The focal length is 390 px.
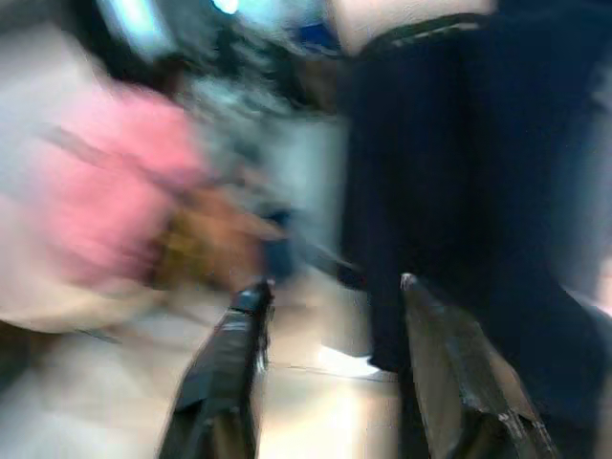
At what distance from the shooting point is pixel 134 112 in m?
0.912

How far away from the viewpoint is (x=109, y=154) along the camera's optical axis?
880 mm

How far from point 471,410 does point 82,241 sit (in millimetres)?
972

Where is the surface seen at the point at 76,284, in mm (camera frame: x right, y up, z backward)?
(-521, -125, -870)

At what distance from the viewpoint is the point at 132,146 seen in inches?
35.12

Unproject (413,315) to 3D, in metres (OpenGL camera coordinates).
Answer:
(0.027, -0.021, -0.095)

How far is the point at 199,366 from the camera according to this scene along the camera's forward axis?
0.238 ft

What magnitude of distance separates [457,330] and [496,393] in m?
0.015

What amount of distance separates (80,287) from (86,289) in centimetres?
1.3

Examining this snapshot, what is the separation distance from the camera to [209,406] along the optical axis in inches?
2.49

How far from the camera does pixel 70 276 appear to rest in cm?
85.6

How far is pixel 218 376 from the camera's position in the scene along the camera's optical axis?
6.9 centimetres

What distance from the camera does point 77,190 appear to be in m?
0.866

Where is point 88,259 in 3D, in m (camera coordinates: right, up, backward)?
(-0.490, -0.068, -0.865)

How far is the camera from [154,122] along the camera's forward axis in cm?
90.9

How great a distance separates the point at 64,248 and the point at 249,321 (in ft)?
3.091
